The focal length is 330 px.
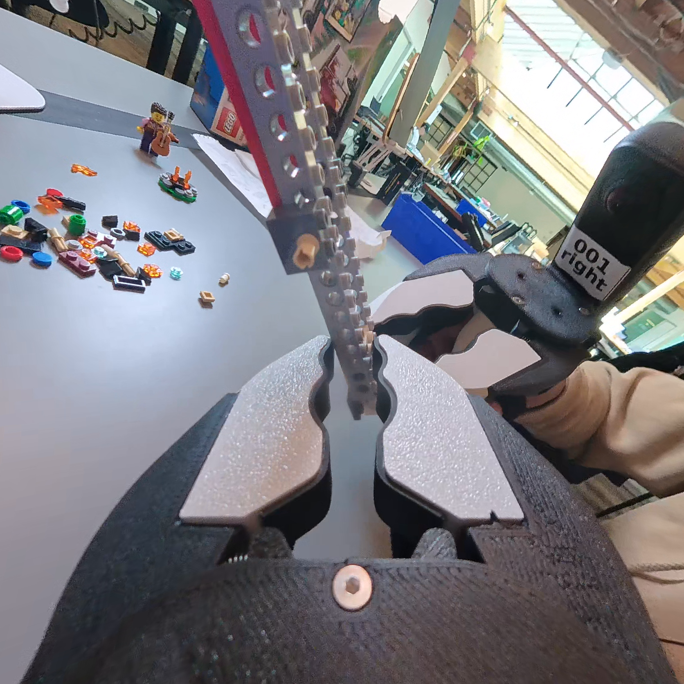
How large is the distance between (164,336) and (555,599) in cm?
21.0

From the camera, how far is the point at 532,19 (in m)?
4.769

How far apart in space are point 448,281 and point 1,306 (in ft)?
0.725

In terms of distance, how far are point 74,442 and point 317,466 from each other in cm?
12.3

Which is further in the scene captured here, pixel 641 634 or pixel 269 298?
pixel 269 298

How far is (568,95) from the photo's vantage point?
507.2 cm

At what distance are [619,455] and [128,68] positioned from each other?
788mm

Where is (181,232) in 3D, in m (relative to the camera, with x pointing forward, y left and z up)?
(0.285, 0.132, 0.089)

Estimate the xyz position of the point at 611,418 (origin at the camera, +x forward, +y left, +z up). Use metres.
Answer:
(0.375, -0.322, -0.092)

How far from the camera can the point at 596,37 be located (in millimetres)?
3754

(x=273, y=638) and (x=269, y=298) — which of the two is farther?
(x=269, y=298)

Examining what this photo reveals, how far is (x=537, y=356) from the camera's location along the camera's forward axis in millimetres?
166

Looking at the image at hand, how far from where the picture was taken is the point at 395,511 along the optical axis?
0.069 meters

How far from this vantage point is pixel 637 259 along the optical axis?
15.8 centimetres

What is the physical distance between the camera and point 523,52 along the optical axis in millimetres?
5183

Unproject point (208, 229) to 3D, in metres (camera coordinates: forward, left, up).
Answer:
(0.311, 0.121, 0.101)

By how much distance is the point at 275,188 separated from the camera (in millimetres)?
84

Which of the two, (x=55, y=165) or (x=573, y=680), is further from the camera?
(x=55, y=165)

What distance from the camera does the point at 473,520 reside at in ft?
0.198

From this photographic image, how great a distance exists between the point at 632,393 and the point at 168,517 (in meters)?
0.501

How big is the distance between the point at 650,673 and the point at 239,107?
12.0 cm
